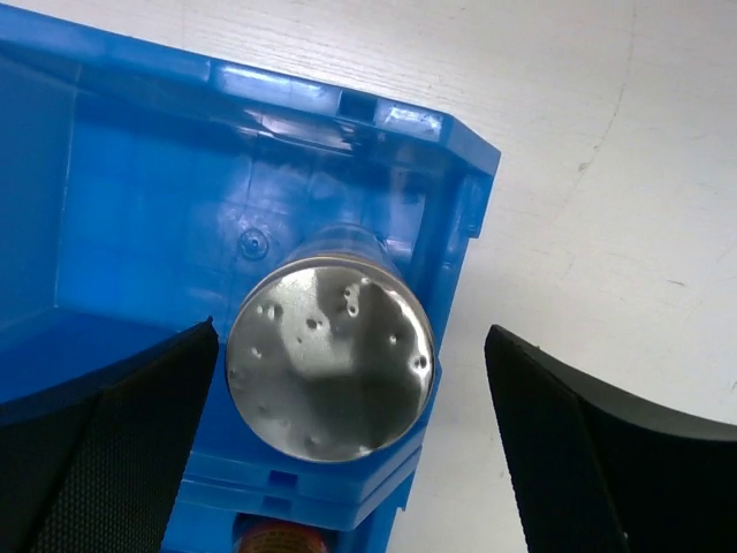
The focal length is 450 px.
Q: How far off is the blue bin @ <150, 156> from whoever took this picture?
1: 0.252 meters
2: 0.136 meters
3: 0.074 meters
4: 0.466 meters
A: 1
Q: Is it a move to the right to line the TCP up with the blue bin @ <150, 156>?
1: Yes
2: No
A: 2
